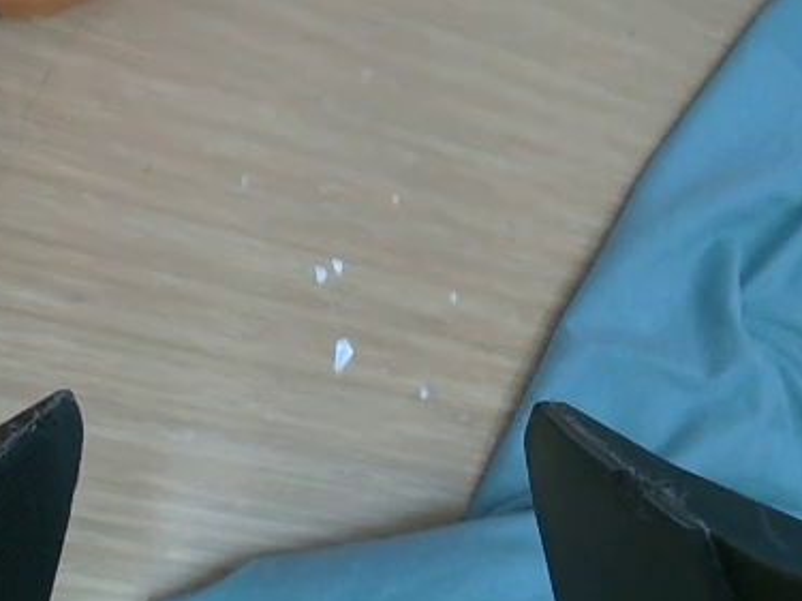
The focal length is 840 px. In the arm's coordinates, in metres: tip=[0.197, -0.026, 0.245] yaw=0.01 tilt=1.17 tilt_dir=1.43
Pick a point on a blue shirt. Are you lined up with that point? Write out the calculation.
Blue shirt: pixel (756, 349)
Going straight down, the gripper lands at: (136, 487)
Gap right in the picture ≈ 0.322 m
Gap up in the picture ≈ 0.075 m
Picture right, in the arm's axes = (cos(yaw), sin(yaw)) = (cos(0.01), sin(0.01)) = (1.000, 0.010)
Picture up, in the arm's axes = (-sin(yaw), cos(yaw)) = (-0.010, 1.000)
Move = gap right × picture right + gap up × picture up = 0.322 × (1.000, 0.010) + 0.075 × (-0.010, 1.000) = (0.321, 0.078) m
New position = tip + move = (0.197, -0.026) + (0.321, 0.078) = (0.518, 0.052) m
Length of the move = √(0.321² + 0.078²) = 0.330 m
Lined up (within 0.02 m)? 0.330 ≥ 0.02, so no
